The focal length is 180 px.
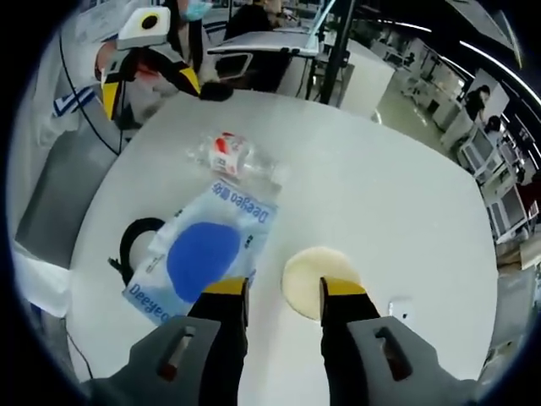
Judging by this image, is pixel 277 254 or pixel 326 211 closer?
pixel 277 254

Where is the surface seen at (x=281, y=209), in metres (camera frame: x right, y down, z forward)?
(0.002, 0.017, 0.256)

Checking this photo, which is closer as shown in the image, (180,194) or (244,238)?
(244,238)

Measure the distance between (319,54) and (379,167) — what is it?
299 millimetres

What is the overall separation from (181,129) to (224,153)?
0.614 feet

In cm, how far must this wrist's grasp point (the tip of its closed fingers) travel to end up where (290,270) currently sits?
1.3

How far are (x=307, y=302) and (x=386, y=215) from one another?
8.87 inches

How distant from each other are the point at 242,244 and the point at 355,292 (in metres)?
0.161

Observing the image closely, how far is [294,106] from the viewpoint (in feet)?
1.333

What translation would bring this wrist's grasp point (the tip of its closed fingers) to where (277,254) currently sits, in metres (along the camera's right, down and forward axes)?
(-0.014, 0.018, 0.094)

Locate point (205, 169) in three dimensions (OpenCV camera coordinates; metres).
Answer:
(-0.122, -0.046, 0.277)

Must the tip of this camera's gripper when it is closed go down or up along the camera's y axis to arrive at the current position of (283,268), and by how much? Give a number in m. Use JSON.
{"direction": "down", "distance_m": 0.034}

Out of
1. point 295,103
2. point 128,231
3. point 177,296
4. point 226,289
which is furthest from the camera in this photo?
point 295,103

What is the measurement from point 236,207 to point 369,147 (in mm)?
316

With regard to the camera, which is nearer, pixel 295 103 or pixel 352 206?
pixel 352 206

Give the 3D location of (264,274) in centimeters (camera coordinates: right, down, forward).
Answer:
(-1.9, 9.5, 20.7)

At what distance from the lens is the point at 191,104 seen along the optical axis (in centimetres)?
38.2

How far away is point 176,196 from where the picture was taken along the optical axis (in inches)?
9.67

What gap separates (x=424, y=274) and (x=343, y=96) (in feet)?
6.038

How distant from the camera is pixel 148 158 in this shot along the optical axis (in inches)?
10.99

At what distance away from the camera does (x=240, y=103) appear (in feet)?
1.284

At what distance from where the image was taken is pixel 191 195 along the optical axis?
25.0 centimetres

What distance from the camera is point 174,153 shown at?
0.291 meters

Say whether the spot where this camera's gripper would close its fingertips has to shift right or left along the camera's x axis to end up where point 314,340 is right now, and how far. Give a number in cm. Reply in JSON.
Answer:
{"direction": "right", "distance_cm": 3.2}

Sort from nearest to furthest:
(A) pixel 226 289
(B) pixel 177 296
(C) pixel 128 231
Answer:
(A) pixel 226 289, (B) pixel 177 296, (C) pixel 128 231

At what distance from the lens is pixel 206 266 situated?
186 mm

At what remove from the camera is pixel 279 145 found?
0.323 meters
